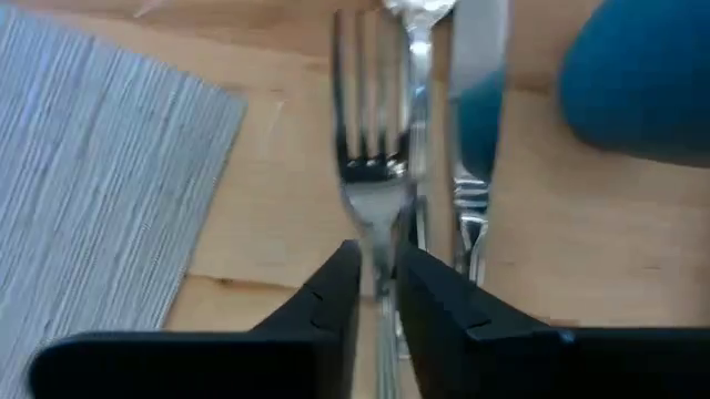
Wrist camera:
Would the spot at (413, 84) be more than 0.3m from the camera in this shot? Reply YES or NO.
NO.
I need to know: is the spot at (456, 278) nearer the camera than the spot at (97, 193) is? Reply YES or NO.
YES.
Please verify whether the lens is less than 0.08m from the spot at (514, 150). Reply YES or NO.
NO.
What's the z-distance of the spot at (626, 233) from the camera, in m?
~0.135m.
From where this photo was taken, how far away is the spot at (288, 130), in m?
~0.136m.
How far away does the spot at (356, 53) sit from the point where this was shot, in m?
~0.129m.
How far apart are the spot at (356, 53) and the spot at (97, 193) in real space, point to point, in m?
~0.112m.
